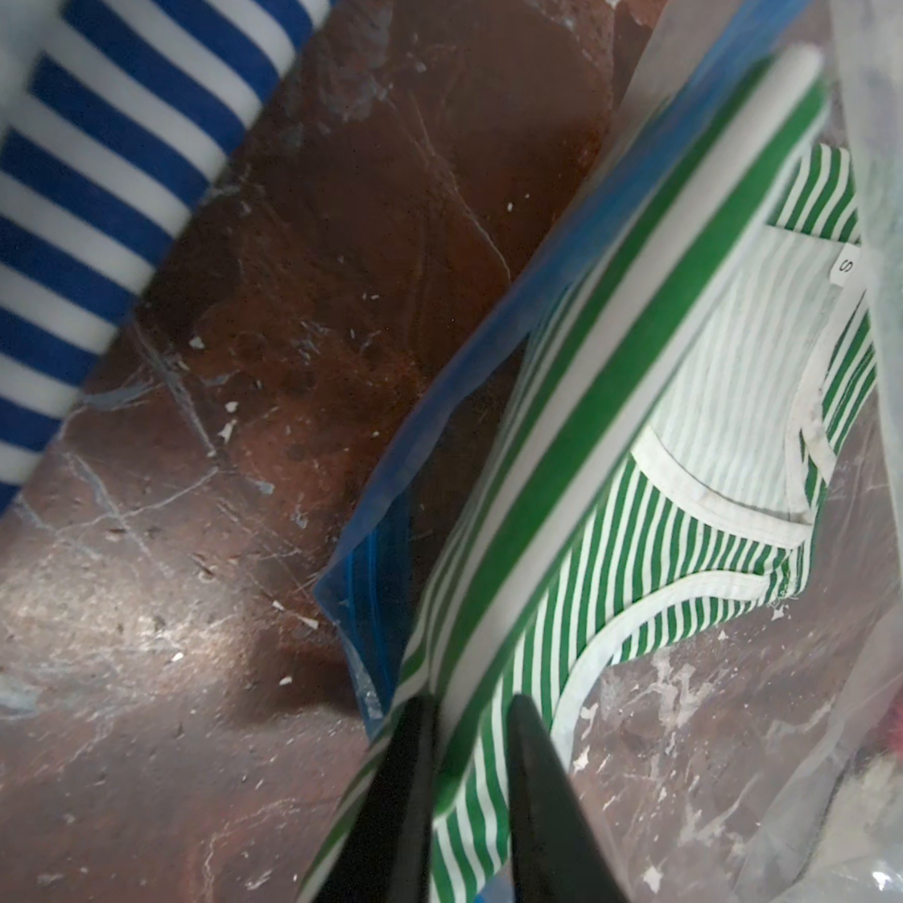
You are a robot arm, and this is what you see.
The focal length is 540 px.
Input: How far apart are the jaw tips and the green-striped garment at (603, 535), in m? Number only.
Output: 0.101
